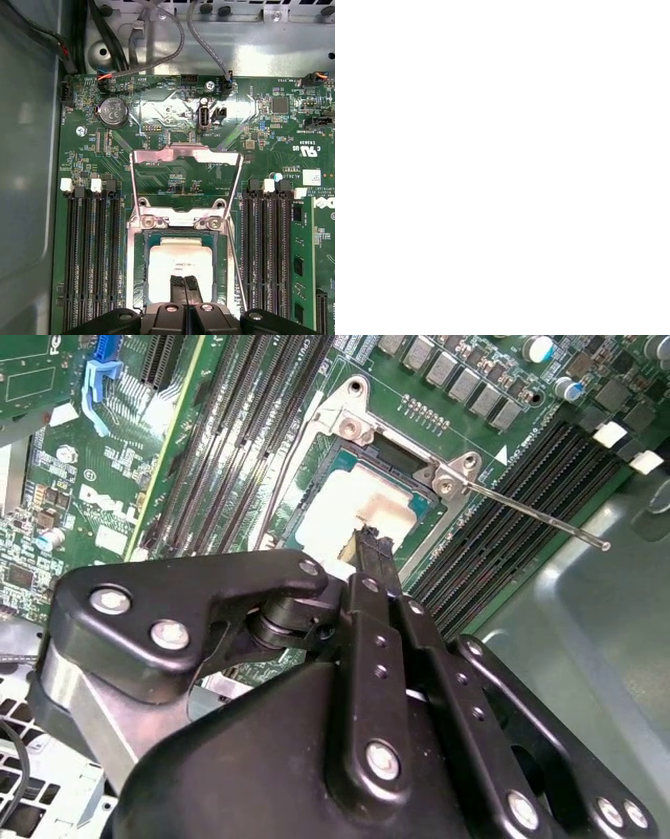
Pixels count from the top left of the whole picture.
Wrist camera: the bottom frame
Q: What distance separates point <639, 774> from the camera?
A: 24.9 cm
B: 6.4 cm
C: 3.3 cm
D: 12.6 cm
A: D: 12.6 cm
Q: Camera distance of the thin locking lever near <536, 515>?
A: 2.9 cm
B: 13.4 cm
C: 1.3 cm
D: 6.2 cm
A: B: 13.4 cm
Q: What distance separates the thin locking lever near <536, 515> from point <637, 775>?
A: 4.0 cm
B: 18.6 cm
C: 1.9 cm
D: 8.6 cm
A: D: 8.6 cm
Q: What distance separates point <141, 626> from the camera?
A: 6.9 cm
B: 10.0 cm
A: A: 6.9 cm
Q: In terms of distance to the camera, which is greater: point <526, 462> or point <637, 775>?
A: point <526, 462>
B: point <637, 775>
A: A: point <526, 462>
